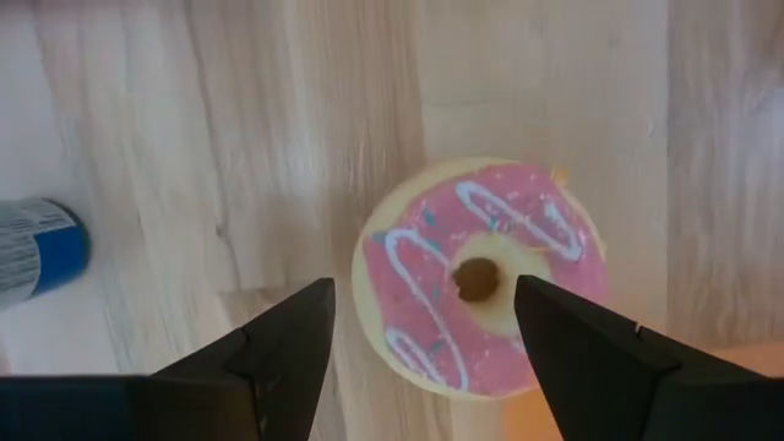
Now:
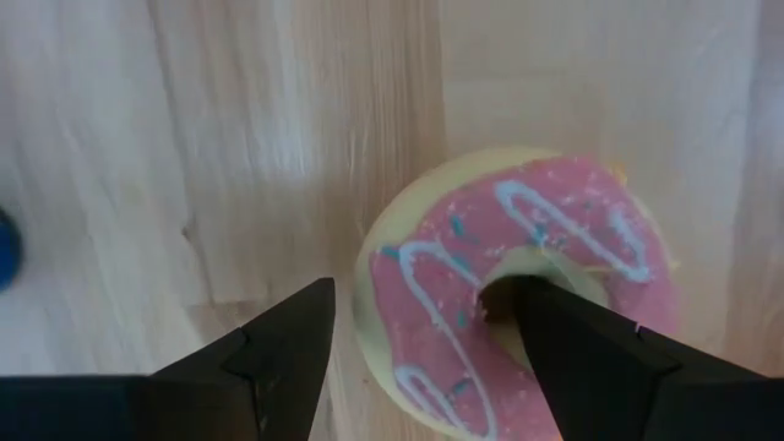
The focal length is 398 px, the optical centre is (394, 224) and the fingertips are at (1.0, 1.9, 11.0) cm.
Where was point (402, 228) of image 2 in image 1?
[388, 220]
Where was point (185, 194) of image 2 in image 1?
[219, 198]
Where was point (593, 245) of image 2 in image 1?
[535, 231]
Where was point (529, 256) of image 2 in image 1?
[488, 240]
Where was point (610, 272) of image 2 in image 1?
[550, 252]
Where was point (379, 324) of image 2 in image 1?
[372, 294]
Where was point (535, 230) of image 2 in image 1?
[489, 220]
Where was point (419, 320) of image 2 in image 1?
[402, 292]
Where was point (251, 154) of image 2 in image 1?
[272, 165]
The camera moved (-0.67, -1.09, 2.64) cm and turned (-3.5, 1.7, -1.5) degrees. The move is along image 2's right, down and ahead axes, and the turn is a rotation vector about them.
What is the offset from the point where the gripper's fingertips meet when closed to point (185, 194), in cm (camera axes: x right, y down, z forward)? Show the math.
Match in image 1: (219, 198)
Lens distortion: small
With the camera's turn undone = (219, 198) rotated by (3.5, -1.7, 1.5) degrees = (205, 168)
Disparity in y = 168 − 194 = -26 px
Pixels from centre = 168 − 224 = -56 px
Depth = (focal length × move down − pixels from centre × move ahead) / disparity = (398 × (-1.09) − (-56) × 2.64) / (-26) = (-433.82 − (-147.84)) / (-26) = -285.98 / (-26) = 11.0 cm
Right of the camera = (x − centre x) × depth / focal length = (185 − 394) × 11.0 / 398 = -5.8 cm
Down from the camera = (y − centre y) × depth / focal length = (194 − 224) × 11.0 / 398 = -0.8 cm
From the fingertips = (right, down, depth) − fingertips = (-5.8, -0.8, 11.0) − (1.0, 1.9, 11.0) = (-6.8, -2.7, 0.0) cm
If I closed now, would that point be between the fingertips? no
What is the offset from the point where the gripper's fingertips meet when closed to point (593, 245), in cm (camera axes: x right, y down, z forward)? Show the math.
Match in image 1: (535, 231)
Lens distortion: small
With the camera's turn undone = (535, 231) rotated by (3.5, -1.7, 1.5) degrees = (522, 210)
Disparity in x = 522 − 593 = -71 px
Pixels from centre = 522 − 394 = 128 px
Depth = (focal length × move right − pixels from centre × move ahead) / disparity = (398 × (-0.67) − 128 × 2.64) / (-71) = (-266.66 − 337.92) / (-71) = -604.58 / (-71) = 8.5 cm
Right of the camera = (x − centre x) × depth / focal length = (593 − 394) × 8.5 / 398 = 4.2 cm
Down from the camera = (y − centre y) × depth / focal length = (245 − 224) × 8.5 / 398 = 0.4 cm
From the fingertips = (right, down, depth) − fingertips = (4.2, 0.4, 8.5) − (1.0, 1.9, 11.0) = (3.2, -1.5, -2.5) cm
If I closed now, would that point be between the fingertips? no
